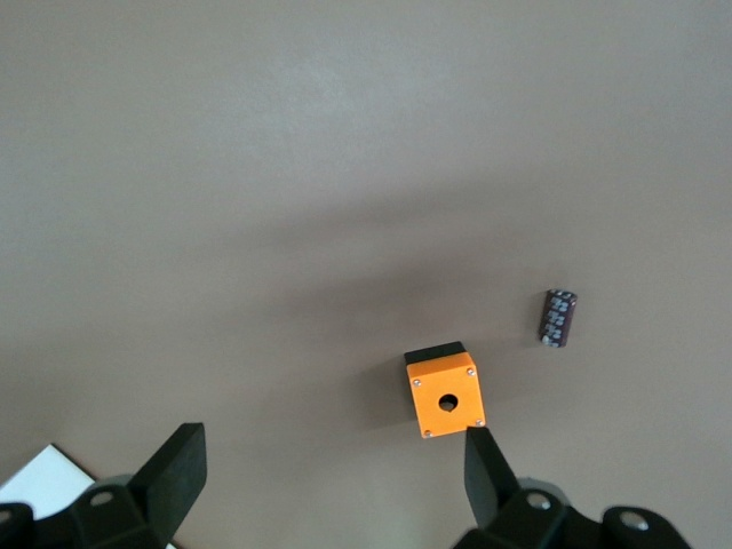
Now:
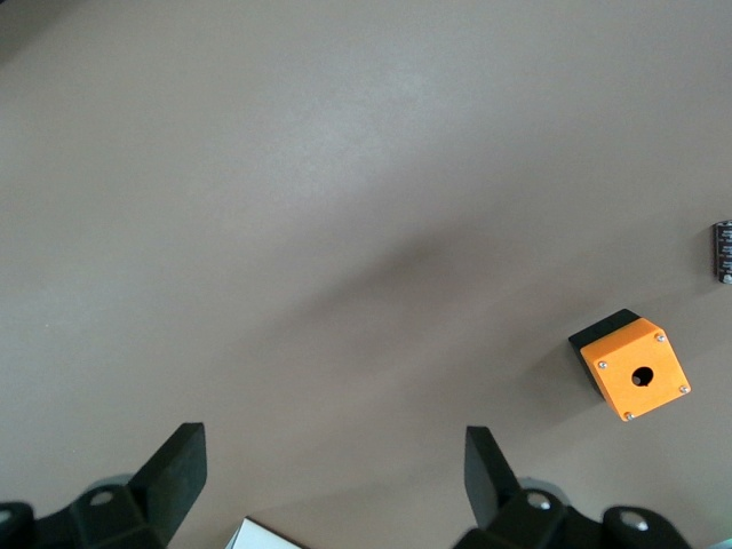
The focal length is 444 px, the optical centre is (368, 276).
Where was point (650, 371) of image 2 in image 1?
[455, 399]
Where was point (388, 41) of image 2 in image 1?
[313, 30]
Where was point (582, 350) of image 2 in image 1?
[408, 366]
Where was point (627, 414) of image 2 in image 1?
[427, 432]
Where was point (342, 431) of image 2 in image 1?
[173, 383]
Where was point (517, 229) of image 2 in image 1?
[384, 242]
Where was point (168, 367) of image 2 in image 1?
[8, 272]
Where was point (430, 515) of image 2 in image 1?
[238, 483]
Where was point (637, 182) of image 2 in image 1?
[497, 233]
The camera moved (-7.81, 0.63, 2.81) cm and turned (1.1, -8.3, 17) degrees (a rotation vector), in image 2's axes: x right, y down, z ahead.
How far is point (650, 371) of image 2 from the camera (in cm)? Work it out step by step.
Match in image 1: (455, 399)
Lens distortion: small
With the camera's turn undone = (455, 399) rotated by (-1.1, 8.3, -17) degrees = (560, 372)
Parallax in x = 560 - 650 = -90 px
Pixels from centre = 560 - 368 = 192 px
Depth = (focal length * move right - pixels from centre * move ahead) / parallax = (444 * (-7.81) - 192 * 2.81) / (-90) = (-3467.64 - 539.52) / (-90) = -4007.16 / (-90) = 44.5 cm
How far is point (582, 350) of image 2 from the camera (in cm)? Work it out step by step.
Match in image 1: (408, 366)
Lens distortion: small
With the camera's turn undone = (408, 366) rotated by (-1.1, 8.3, -17) degrees = (500, 352)
Parallax in x = 500 - 582 = -82 px
Pixels from centre = 500 - 368 = 132 px
Depth = (focal length * move right - pixels from centre * move ahead) / parallax = (444 * (-7.81) - 132 * 2.81) / (-82) = (-3467.64 - 370.92) / (-82) = -3838.56 / (-82) = 46.8 cm
